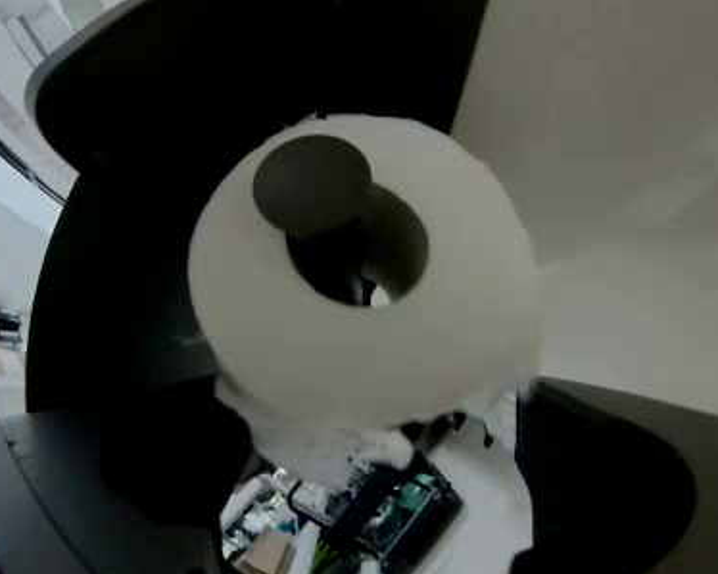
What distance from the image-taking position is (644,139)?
2.46 inches

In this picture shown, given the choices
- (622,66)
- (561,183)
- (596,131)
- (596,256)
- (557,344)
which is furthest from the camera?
(557,344)

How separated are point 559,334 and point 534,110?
0.18 m

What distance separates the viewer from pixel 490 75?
8.1 cm

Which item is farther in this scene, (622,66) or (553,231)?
(553,231)

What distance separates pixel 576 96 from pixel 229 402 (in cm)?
14.2

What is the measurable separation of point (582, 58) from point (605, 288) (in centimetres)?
12.6

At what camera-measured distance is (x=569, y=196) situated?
10.3cm

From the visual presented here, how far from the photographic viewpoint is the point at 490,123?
0.10 meters

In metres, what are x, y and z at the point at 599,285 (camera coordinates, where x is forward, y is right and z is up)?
(0.133, 0.133, -0.004)

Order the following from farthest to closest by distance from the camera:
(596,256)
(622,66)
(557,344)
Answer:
(557,344) > (596,256) > (622,66)

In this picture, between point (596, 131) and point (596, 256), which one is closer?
point (596, 131)

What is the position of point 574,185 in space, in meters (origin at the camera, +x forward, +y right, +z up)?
(0.096, 0.089, 0.039)

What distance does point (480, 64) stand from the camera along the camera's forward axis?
7.9 centimetres

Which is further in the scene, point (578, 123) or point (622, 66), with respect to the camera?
point (578, 123)

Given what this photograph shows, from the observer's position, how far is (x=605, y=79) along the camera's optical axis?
0.06 meters

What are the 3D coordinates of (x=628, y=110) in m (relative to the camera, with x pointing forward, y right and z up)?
(0.060, 0.087, 0.053)

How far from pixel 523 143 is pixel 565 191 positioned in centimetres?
2.9

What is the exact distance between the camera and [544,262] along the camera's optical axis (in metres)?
0.15

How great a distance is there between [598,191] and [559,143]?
2.7 cm

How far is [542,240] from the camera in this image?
0.13 meters

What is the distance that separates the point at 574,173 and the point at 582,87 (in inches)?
1.43

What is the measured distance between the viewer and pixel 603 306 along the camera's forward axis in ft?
0.47
